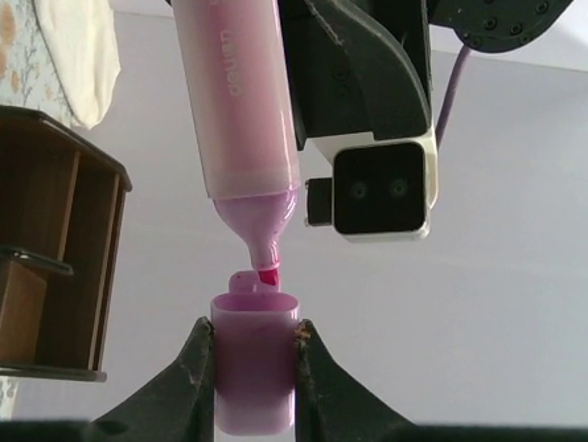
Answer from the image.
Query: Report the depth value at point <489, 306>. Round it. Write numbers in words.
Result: thirty-one inches
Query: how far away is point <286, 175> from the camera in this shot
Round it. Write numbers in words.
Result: five inches
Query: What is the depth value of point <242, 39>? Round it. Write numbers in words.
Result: four inches
